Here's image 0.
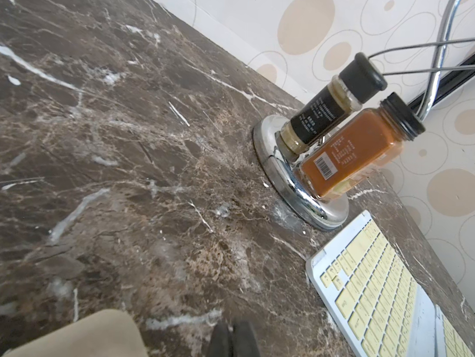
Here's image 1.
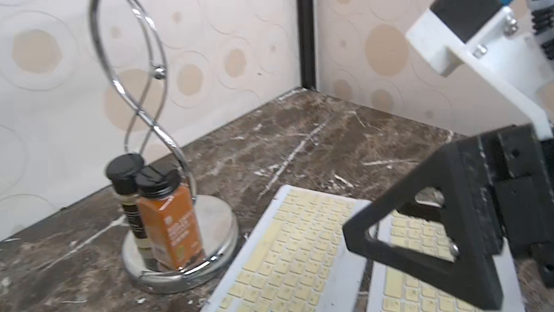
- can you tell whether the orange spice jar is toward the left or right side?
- Left.
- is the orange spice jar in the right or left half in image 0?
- Right.
